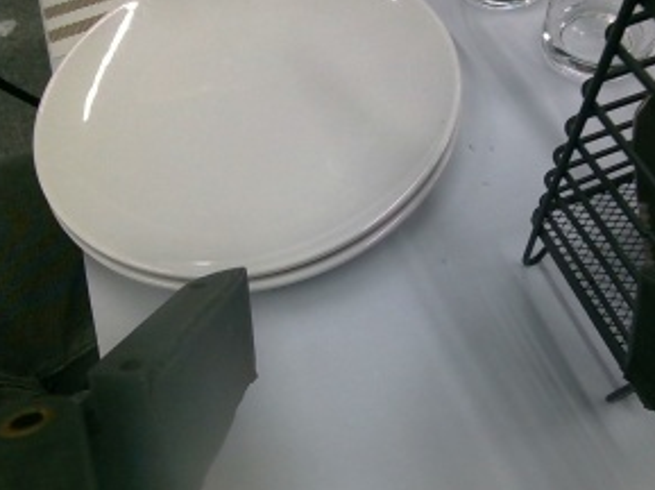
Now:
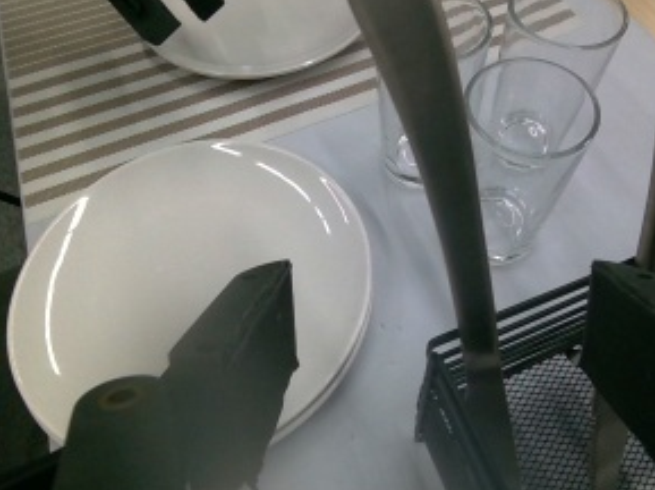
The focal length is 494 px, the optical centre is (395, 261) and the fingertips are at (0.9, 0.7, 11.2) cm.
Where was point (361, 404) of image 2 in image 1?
[451, 227]
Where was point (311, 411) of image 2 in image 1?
[386, 231]
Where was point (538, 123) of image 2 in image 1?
out of view
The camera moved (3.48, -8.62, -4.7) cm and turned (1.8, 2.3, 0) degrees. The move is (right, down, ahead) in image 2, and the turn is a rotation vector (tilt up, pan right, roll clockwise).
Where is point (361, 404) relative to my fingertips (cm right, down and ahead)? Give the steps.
Same point in image 1: (451, 227)
Lens distortion: small
Without the rotation = (451, 227) rotated by (-1.8, -2.3, 0) degrees = (431, 243)
Disparity in y = 243 − 404 = -161 px
Pixels from centre = 243 − 261 = -18 px
Depth = (focal length × move down − pixels from centre × move ahead) ÷ disparity = (494 × (-8.62) − (-18) × (-4.7)) ÷ (-161) = (-4258.28 − 84.6) ÷ (-161) = -4342.88 ÷ (-161) = 27.0 cm
Right of the camera = (x − centre x) × depth ÷ focal length = (361 − 395) × 27.0 ÷ 494 = -1.9 cm
Down from the camera = (y − centre y) × depth ÷ focal length = (404 − 261) × 27.0 ÷ 494 = 7.8 cm
From the fingertips = (right, down, depth) − fingertips = (-1.9, 7.8, 27.0) − (0.9, 0.7, 11.2) = (-2.8, 7.1, 15.8) cm
Between the fingers? no
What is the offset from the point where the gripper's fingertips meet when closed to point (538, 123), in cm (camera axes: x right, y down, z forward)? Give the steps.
Same point in image 1: out of view, so can't triangulate
Depth by eye ≈ 26.3 cm
Right of the camera = (x − centre x) × depth ÷ focal length = (538 − 395) × 26.3 ÷ 494 = 7.6 cm
Down from the camera = (y − centre y) × depth ÷ focal length = (123 − 261) × 26.3 ÷ 494 = -7.3 cm
From the fingertips = (right, down, depth) − fingertips = (7.6, -7.3, 26.3) − (0.9, 0.7, 11.2) = (6.7, -8.0, 15.1) cm
Between the fingers? no
